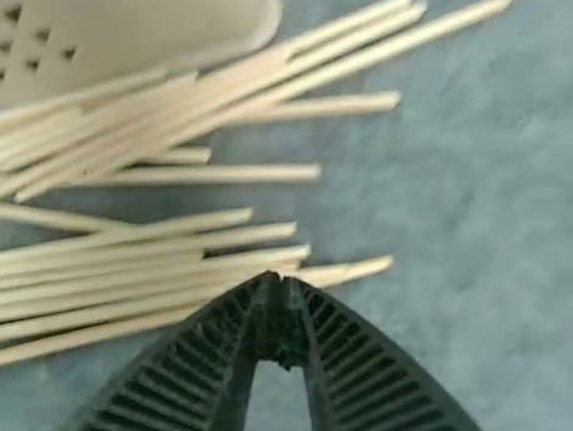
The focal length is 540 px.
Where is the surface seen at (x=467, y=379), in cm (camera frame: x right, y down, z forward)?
(6.4, 5.8, 19.5)

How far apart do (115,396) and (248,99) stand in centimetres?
15.9

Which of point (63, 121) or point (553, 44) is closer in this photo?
point (553, 44)

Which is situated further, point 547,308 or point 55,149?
point 55,149

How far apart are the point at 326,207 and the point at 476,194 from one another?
0.190 ft

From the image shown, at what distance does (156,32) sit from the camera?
21.6cm

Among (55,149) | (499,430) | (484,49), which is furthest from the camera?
(55,149)

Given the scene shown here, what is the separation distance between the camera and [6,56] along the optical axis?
21.0 cm

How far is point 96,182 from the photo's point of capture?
0.791 ft

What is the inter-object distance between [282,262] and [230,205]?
34 millimetres

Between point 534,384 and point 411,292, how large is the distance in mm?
52

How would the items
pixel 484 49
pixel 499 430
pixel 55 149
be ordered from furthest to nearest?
pixel 55 149
pixel 484 49
pixel 499 430

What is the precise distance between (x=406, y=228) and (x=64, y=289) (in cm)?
14.2

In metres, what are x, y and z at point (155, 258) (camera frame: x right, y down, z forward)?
(-0.053, 0.017, 0.227)

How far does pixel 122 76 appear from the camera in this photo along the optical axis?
240 millimetres

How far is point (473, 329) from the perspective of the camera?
0.197 metres

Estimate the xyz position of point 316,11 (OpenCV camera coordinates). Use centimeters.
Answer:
(1.3, -8.9, 23.4)

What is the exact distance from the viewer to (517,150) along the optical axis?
0.666 ft

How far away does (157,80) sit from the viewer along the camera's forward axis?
0.239m

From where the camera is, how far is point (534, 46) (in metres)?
0.210

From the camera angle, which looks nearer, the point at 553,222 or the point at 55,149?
the point at 553,222

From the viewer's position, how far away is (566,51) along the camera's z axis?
0.679ft

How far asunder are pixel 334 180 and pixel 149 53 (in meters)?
0.094
